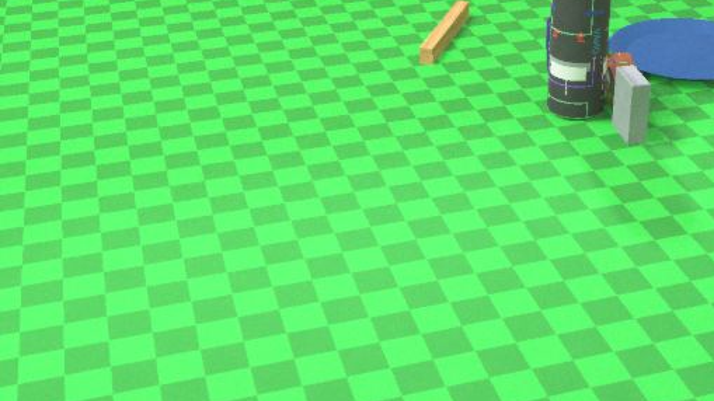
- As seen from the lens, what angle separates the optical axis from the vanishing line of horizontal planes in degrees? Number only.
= 30
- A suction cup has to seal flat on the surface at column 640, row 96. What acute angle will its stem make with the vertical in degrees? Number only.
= 90
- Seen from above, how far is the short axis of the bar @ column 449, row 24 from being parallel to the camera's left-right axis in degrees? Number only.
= 22
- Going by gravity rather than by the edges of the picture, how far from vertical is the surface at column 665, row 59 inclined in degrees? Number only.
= 90
